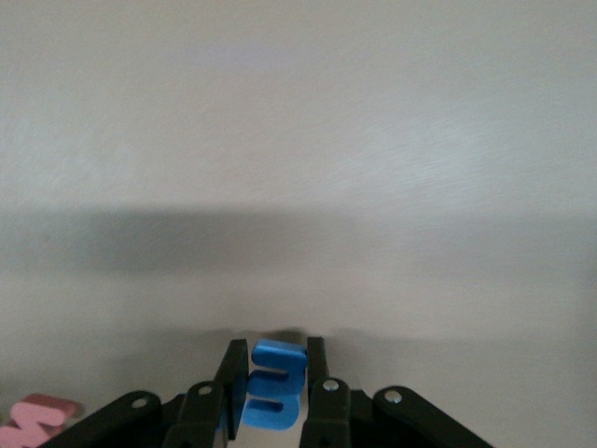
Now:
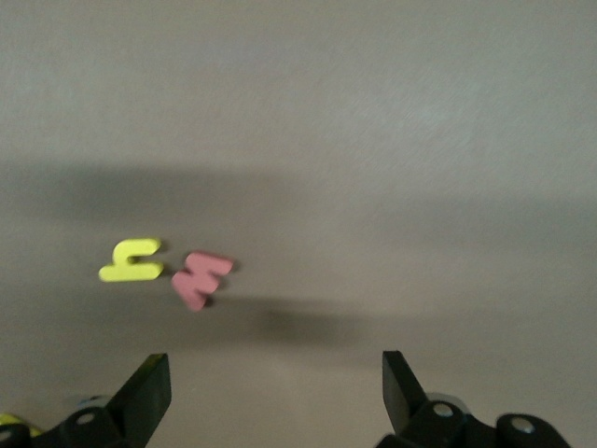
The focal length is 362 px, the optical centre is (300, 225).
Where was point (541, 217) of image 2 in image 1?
[457, 331]
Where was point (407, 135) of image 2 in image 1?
[271, 244]
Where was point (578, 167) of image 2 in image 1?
[496, 268]
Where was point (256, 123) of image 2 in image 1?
[91, 241]
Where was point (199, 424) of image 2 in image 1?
out of view
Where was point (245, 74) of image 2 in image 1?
[75, 187]
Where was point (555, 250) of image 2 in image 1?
[482, 372]
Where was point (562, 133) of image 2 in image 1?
[467, 228]
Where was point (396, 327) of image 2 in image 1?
out of view
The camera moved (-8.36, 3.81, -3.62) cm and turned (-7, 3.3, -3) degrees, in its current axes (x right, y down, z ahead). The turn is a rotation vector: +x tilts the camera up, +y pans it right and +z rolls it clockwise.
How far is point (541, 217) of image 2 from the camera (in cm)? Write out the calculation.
In image 1: (457, 331)
Lens distortion: small
Corrected for the turn = (457, 331) rotated by (7, -3.3, 3) degrees = (424, 290)
Shift in x = 424 − 541 = -117 px
Pixels from centre = 424 − 300 = 124 px
Depth = (focal length × move right − pixels from centre × move ahead) ÷ shift = (362 × (-8.36) − 124 × (-3.62)) ÷ (-117) = (-3026.32 − (-448.88)) ÷ (-117) = -2577.44 ÷ (-117) = 22.0 cm
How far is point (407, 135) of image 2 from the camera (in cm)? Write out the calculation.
In image 1: (271, 244)
Lens distortion: small
Corrected for the turn = (271, 244) rotated by (7, -3.3, 3) degrees = (250, 198)
Shift in x = 250 − 407 = -157 px
Pixels from centre = 250 − 300 = -50 px
Depth = (focal length × move right − pixels from centre × move ahead) ÷ shift = (362 × (-8.36) − (-50) × (-3.62)) ÷ (-157) = (-3026.32 − 181) ÷ (-157) = -3207.32 ÷ (-157) = 20.4 cm
